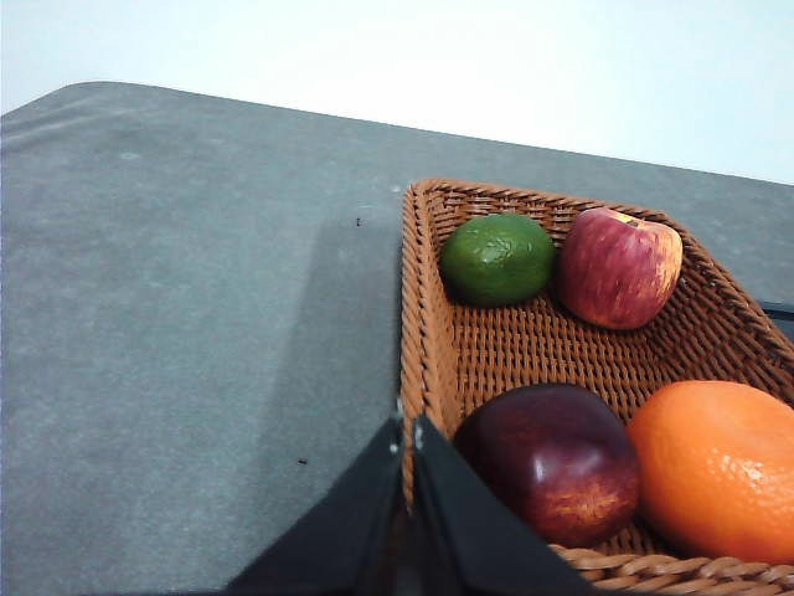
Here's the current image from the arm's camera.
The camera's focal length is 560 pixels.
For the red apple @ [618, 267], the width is 3 inches.
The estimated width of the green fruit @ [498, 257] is 3 inches.
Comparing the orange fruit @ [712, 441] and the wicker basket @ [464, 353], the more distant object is the wicker basket.
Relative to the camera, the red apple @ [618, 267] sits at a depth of 13 inches.
